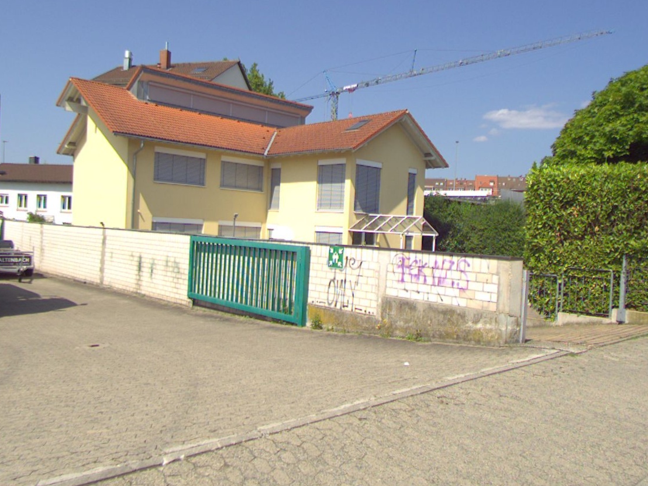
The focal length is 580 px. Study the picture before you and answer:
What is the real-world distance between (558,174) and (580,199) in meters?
0.64

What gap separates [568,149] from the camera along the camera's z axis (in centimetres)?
1389

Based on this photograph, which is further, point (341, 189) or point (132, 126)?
point (341, 189)

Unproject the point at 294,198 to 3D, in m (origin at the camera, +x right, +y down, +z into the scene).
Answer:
(-1.60, -2.24, 30.27)

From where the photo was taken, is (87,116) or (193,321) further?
(87,116)

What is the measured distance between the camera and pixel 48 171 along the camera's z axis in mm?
54677

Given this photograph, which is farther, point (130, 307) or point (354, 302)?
point (130, 307)

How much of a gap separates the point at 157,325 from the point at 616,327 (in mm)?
8264

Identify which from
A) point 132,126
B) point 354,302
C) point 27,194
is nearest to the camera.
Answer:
point 354,302

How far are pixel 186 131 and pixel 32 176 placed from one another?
3173 cm

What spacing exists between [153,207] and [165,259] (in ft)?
40.9

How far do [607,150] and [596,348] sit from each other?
21.9ft

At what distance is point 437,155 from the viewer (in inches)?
1221

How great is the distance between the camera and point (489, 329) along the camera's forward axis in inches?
331

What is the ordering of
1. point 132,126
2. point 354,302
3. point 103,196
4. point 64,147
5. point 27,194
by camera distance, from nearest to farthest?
point 354,302 < point 132,126 < point 103,196 < point 64,147 < point 27,194

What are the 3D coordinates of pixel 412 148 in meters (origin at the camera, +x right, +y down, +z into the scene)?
(4.52, -4.70, 30.60)

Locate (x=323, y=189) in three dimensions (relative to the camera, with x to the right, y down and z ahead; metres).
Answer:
(-0.07, -2.56, 28.90)

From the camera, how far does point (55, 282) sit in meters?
19.1

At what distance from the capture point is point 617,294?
11369mm

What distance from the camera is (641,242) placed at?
36.1 ft

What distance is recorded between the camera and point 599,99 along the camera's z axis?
47.7 ft

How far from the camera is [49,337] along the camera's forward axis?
9125mm

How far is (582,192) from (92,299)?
11927 mm
